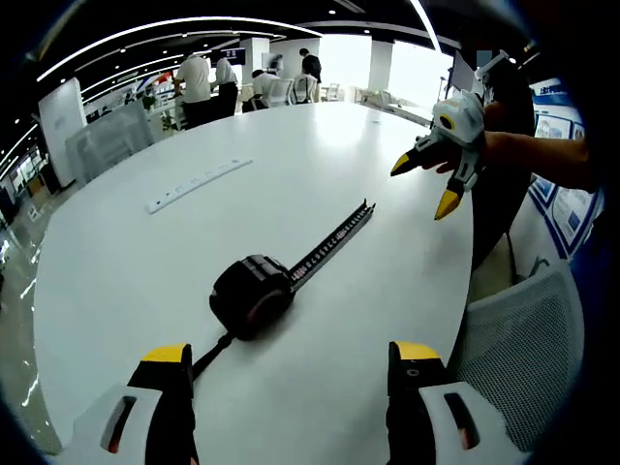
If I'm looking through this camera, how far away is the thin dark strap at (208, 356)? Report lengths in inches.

7.5

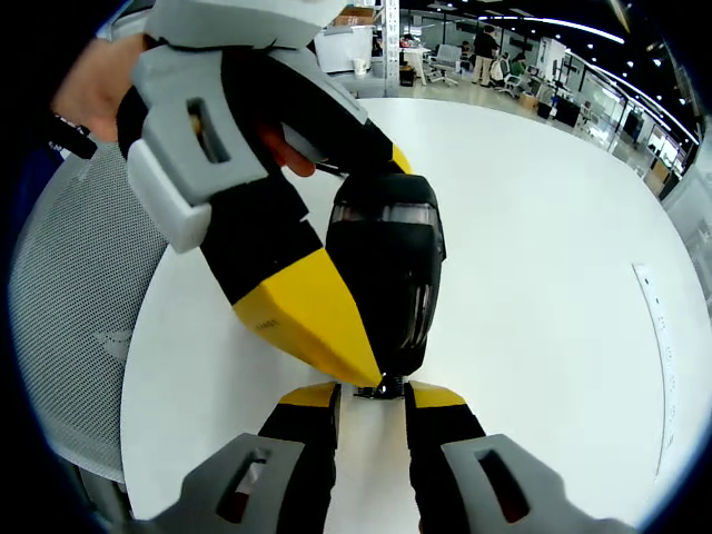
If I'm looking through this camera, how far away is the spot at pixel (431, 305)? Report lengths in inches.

3.3

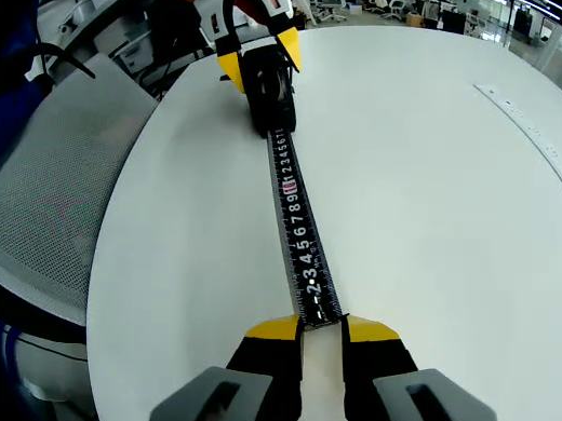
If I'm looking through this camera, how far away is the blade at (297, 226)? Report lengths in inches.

6.0

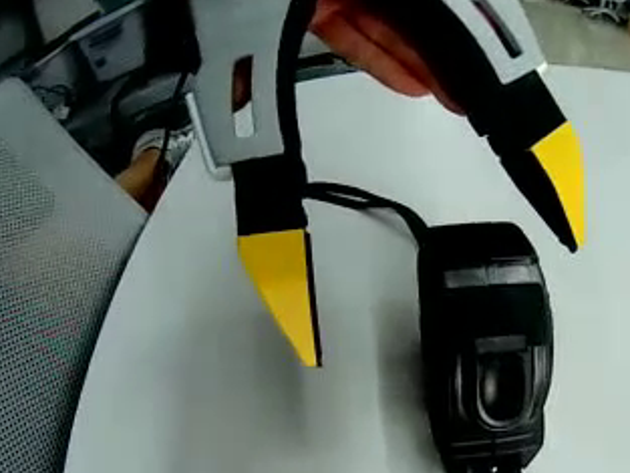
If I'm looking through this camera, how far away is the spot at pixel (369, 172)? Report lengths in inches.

13.5

